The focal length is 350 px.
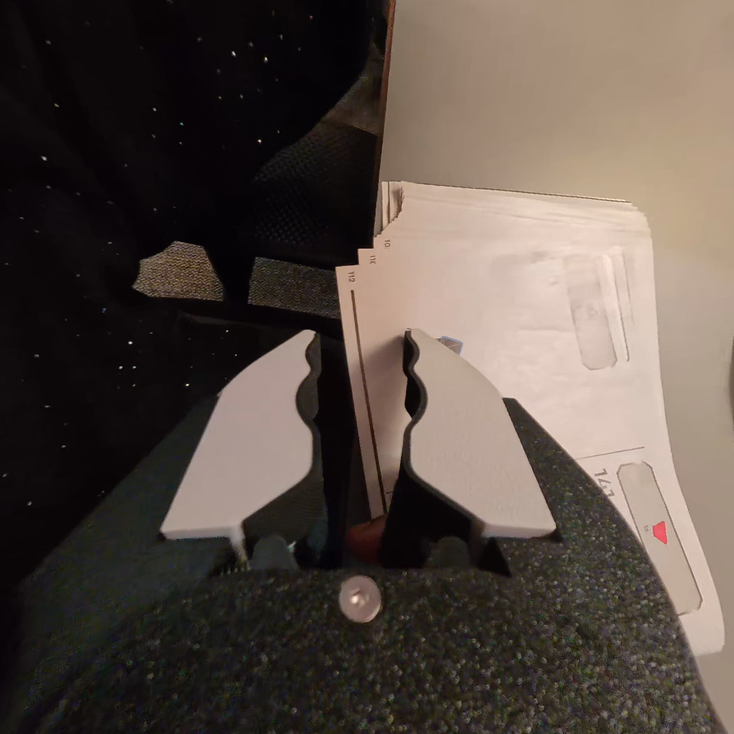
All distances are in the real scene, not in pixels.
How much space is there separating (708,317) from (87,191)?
282 mm

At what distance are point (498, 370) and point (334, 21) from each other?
0.141 m

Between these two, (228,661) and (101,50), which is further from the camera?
(101,50)

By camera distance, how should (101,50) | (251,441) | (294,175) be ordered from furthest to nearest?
(294,175) > (101,50) > (251,441)

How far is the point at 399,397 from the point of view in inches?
5.70

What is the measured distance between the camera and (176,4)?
0.104 m

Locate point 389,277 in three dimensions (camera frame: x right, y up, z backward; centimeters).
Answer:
(1.0, 3.9, -15.1)

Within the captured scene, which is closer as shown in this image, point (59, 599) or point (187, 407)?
point (59, 599)

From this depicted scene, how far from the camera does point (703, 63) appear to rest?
19.3cm

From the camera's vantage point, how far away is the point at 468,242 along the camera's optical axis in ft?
0.519

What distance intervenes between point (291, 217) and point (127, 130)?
8.2cm

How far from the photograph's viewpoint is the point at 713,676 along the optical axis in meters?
0.152

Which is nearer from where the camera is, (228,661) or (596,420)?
(228,661)

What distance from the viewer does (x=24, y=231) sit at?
114 mm

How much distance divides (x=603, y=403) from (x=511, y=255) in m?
0.079

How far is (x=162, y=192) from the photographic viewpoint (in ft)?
0.477

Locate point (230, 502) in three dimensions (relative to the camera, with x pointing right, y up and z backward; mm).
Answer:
(-26, -26, -67)

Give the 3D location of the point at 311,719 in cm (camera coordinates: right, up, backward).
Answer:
(-0.6, -4.0, -4.1)

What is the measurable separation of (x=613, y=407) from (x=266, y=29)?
0.667 feet

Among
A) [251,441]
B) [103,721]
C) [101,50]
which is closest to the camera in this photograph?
[103,721]

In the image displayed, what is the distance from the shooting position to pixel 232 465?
7.5cm

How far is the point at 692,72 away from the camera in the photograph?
0.628ft

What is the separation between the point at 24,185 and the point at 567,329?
21.4cm
